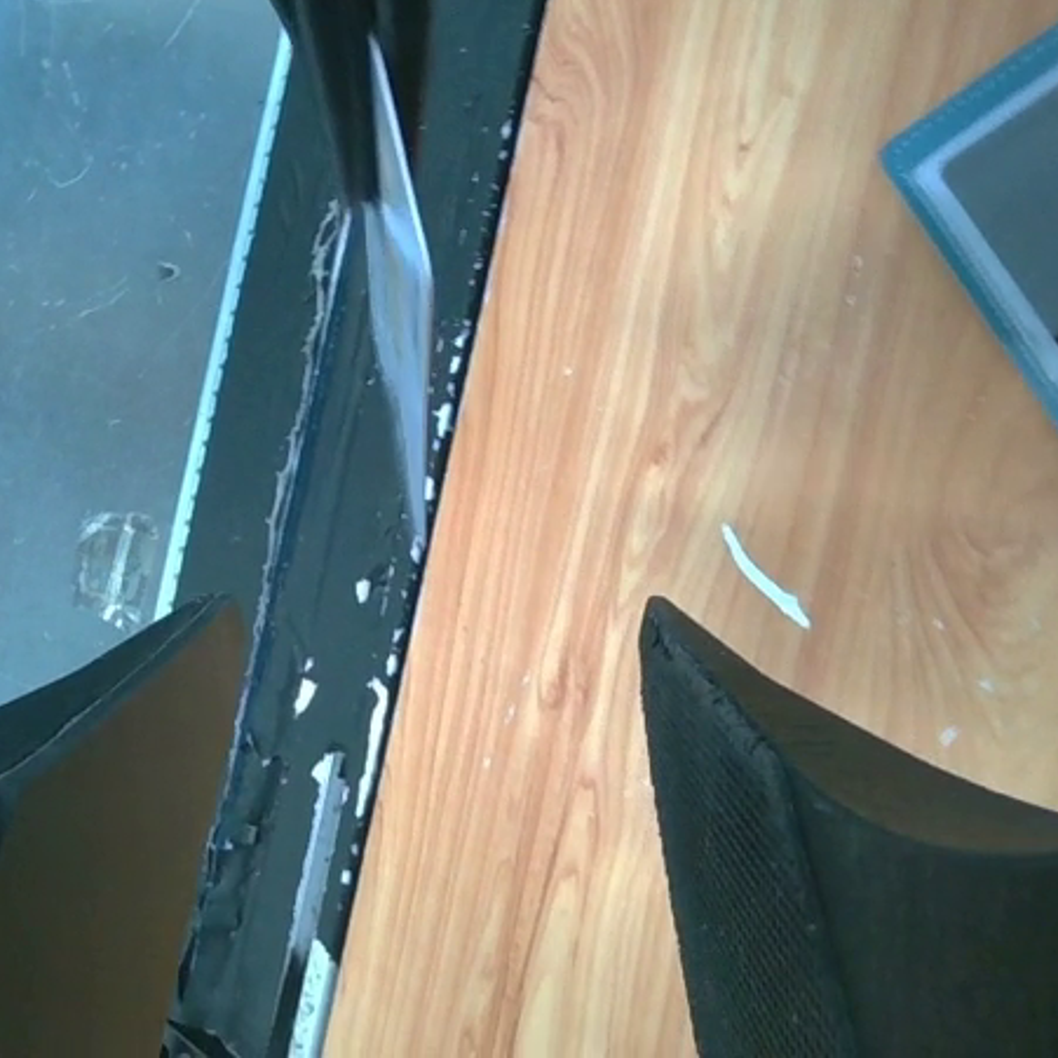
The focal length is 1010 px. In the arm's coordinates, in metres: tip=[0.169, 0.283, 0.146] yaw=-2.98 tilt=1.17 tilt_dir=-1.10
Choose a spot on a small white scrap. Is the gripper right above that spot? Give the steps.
Small white scrap: pixel (772, 589)
Going straight down, the gripper lands at: (752, 654)
Gap right in the picture ~ 0.007 m
Gap up in the picture ~ 0.016 m
Picture right, in the arm's axes = (cos(yaw), sin(yaw)) = (cos(-2.98), sin(-2.98)) = (-0.987, -0.161)
Picture up, in the arm's axes = (-sin(yaw), cos(yaw)) = (0.161, -0.987)
Move = gap right * picture right + gap up * picture up = 0.007 * (-0.987, -0.161) + 0.016 * (0.161, -0.987) = (-0.004, -0.017) m
Target = tip + move = (0.169, 0.283) + (-0.004, -0.017) = (0.165, 0.266) m
Length of the move = sqrt((-0.004)**2 + (-0.017)**2) = 0.017 m
Lined up (within 0.02 m)? 0.017 < 0.02, so yes
